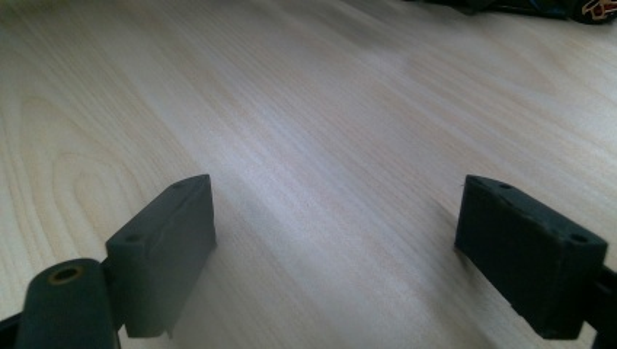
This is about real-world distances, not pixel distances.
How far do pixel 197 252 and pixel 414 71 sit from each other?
0.376 ft

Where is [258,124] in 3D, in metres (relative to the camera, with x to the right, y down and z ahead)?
(-0.020, -0.019, 0.125)

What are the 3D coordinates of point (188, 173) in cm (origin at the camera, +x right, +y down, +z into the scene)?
(-4.3, 0.0, 11.5)

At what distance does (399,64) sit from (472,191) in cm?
8.6

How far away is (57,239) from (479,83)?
0.557 ft

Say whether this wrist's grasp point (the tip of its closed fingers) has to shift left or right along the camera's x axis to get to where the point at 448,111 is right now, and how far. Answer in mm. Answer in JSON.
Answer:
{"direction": "right", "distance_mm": 48}

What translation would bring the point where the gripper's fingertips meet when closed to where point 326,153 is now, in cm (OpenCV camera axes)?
(-0.2, -1.4, 0.6)

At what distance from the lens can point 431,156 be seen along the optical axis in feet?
0.384

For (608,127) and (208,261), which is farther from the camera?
(608,127)

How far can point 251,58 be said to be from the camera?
143 millimetres

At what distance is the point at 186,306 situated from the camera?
3.66 inches

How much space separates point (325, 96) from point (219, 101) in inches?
1.74

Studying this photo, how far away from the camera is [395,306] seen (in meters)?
0.092

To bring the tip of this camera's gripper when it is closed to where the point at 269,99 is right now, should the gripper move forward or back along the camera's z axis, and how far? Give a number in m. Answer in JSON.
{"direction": "forward", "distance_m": 0.019}

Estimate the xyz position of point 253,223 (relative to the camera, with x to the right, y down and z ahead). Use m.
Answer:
(-0.018, 0.017, 0.105)

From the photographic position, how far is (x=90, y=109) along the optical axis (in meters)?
0.130

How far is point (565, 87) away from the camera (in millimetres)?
133

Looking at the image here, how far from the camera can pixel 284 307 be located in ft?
0.304

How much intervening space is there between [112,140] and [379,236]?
0.106 metres

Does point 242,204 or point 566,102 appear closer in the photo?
point 242,204

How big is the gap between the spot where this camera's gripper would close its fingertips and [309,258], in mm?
25

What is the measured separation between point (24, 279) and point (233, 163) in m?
0.073

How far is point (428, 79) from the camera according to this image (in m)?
0.136

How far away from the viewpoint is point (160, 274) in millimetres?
63

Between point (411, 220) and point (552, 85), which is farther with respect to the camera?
point (552, 85)
